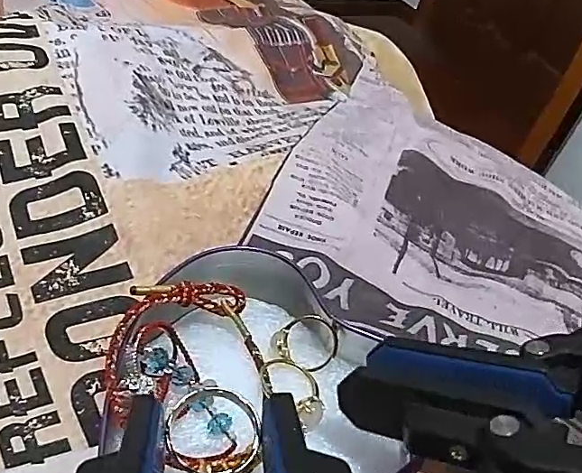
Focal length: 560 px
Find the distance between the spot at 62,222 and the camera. Looks like 8.7in.
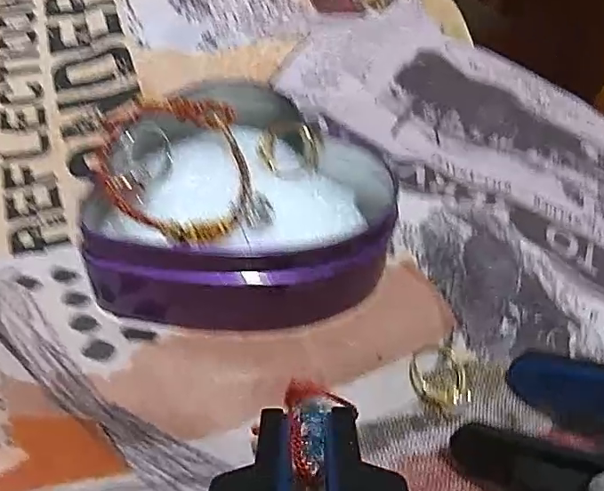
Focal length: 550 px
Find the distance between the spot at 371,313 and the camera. Looks like 7.1in.
